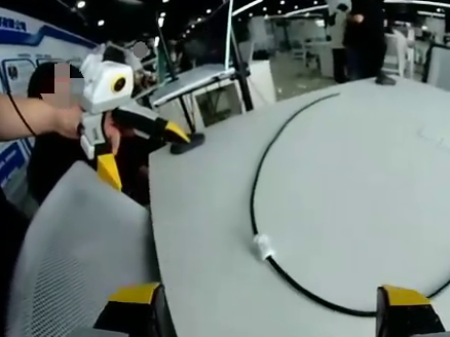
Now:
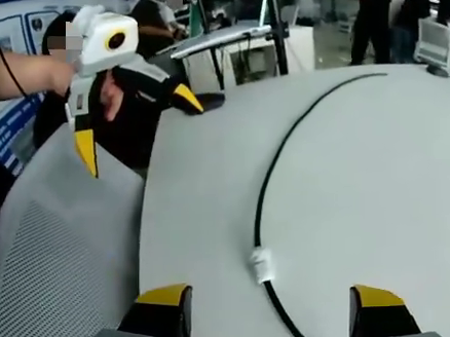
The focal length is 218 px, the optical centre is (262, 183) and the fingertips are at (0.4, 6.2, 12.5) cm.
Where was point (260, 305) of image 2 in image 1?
[266, 275]
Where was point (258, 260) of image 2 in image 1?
[258, 243]
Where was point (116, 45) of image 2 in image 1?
[119, 88]
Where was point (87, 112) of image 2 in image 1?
[104, 141]
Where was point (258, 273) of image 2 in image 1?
[261, 253]
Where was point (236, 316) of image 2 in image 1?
[250, 287]
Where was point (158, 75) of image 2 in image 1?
[151, 115]
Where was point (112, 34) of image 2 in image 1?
[116, 78]
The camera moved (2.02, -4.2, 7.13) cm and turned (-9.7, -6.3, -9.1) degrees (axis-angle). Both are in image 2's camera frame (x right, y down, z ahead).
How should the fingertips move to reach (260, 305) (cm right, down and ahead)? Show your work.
Same point in image 1: (266, 275)
Lens distortion: too large to triangulate
Depth ≈ 16.9 cm
Right of the camera ≈ -0.1 cm
Down from the camera ≈ 10.7 cm
Offset = (right, down, depth) − fingertips = (-0.1, 10.7, 16.9) − (0.4, 6.2, 12.5) = (-0.5, 4.5, 4.4) cm
Is that point where the fingertips would close? no
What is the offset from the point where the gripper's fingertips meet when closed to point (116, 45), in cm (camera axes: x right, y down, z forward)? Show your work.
Same point in image 1: (119, 88)
Lens distortion: too large to triangulate
Depth ≈ 16.0 cm
Right of the camera ≈ -15.7 cm
Down from the camera ≈ -14.9 cm
Offset = (right, down, depth) − fingertips = (-15.7, -14.9, 16.0) − (0.4, 6.2, 12.5) = (-16.1, -21.1, 3.5) cm
Is that point where the fingertips would close? no
